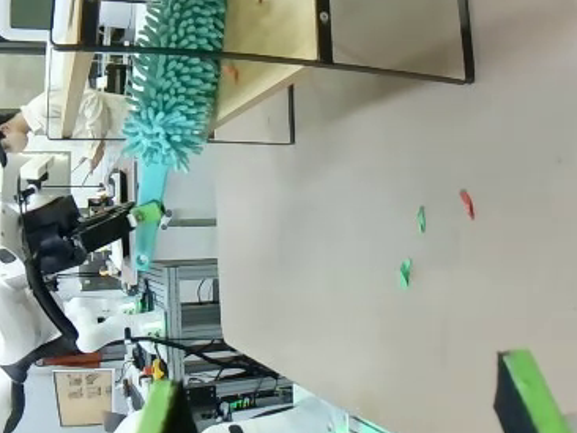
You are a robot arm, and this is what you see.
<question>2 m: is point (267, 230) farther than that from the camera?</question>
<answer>No.</answer>
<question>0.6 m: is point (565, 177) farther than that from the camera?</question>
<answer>No.</answer>
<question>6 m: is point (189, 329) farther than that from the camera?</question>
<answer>No.</answer>
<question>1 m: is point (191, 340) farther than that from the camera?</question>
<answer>Yes.</answer>
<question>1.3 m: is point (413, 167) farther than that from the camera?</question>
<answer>No.</answer>
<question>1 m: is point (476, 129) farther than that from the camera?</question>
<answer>No.</answer>
